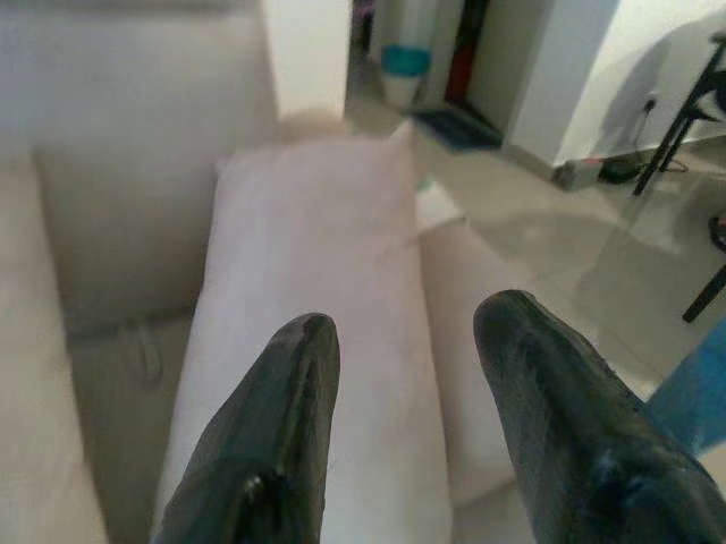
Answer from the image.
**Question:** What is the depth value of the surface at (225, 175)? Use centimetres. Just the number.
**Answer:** 64.7

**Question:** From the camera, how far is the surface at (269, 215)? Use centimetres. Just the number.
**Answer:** 54.3

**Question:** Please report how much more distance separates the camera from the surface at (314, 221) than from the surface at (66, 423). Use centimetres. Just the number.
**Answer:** 9.9

